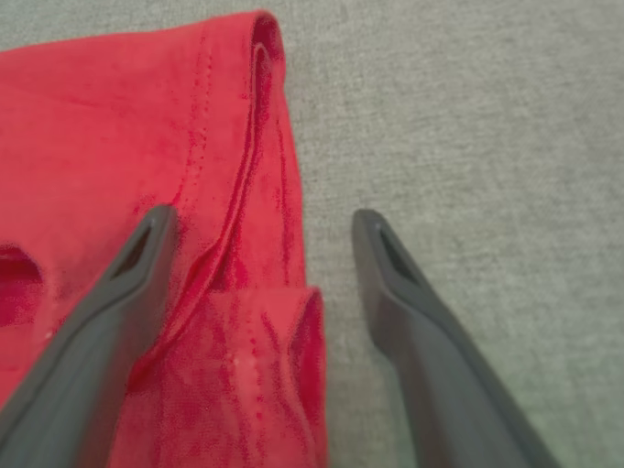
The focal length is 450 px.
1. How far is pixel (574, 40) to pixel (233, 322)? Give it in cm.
It comes to 12.2 centimetres.
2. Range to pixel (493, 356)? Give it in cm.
Estimated at 9.3 centimetres.
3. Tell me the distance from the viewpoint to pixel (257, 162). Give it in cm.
Close to 11.5 centimetres.
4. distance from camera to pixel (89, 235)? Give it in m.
About 0.103 metres.
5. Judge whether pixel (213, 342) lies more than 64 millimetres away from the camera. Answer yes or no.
yes
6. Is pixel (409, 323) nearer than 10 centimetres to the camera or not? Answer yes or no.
yes
